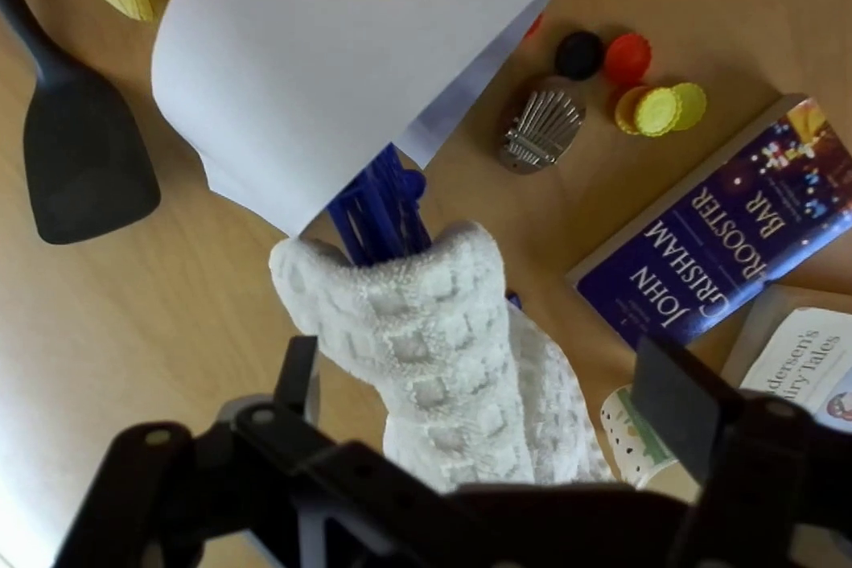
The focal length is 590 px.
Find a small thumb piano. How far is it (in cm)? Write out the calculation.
Pixel: (542, 125)
Endpoints: (520, 112), (569, 146)
Span in the image = √((569 − 520)² + (146 − 112)²) = 60 px
True span ≈ 4.1 cm
Depth = focal length × true span / span in the image = 590 × 4.1 / 60 = 40.3 cm
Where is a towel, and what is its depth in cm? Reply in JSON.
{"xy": [430, 367], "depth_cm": 20.3}
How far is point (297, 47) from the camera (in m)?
0.168
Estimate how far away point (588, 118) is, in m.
0.412
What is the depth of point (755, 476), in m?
0.089
